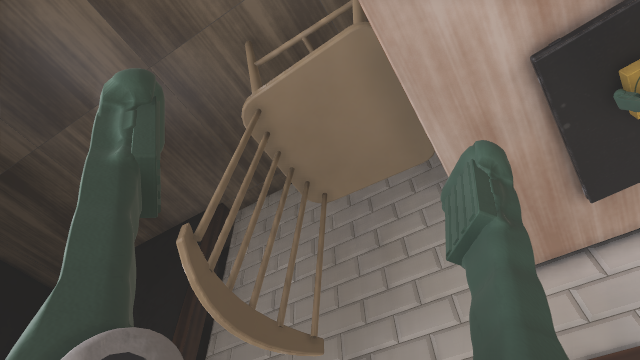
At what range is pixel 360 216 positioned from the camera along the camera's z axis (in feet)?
4.136

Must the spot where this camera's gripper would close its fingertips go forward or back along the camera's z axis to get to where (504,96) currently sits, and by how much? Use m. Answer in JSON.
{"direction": "forward", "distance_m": 0.446}

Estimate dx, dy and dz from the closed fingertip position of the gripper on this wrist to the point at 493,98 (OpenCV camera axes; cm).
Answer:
(26.5, -11.1, 44.8)

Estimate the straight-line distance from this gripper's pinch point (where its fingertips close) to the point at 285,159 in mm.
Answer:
880

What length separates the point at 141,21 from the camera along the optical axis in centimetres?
122.2

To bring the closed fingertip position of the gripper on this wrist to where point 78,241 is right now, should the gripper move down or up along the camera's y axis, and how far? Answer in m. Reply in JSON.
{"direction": "down", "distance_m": 0.025}

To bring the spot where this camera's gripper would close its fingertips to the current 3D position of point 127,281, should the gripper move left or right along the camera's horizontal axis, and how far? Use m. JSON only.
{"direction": "left", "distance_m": 0.033}

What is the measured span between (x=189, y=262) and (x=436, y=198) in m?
0.772

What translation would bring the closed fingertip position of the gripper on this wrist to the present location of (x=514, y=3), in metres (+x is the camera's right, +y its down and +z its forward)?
(0.255, -0.217, 0.365)

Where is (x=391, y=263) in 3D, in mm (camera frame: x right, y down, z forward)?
(198, 231, 1061)

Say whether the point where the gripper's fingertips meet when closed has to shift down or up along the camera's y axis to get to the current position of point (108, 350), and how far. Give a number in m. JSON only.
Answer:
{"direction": "down", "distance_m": 0.038}

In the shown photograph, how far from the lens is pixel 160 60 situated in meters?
1.301

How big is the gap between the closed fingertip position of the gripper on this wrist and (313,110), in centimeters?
80.3

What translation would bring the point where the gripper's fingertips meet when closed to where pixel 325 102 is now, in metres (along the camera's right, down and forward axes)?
(0.014, -0.171, 0.776)

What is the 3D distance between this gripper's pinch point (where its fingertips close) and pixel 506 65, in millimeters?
519

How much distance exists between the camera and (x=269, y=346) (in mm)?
719

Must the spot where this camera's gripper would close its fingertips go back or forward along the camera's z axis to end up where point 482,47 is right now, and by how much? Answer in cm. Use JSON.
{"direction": "forward", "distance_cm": 39.9}

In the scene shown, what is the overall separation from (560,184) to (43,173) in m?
1.805

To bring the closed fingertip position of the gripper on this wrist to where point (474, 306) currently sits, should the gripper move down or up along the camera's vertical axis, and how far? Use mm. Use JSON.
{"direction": "down", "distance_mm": 46}

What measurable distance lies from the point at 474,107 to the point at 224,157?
1.145 m
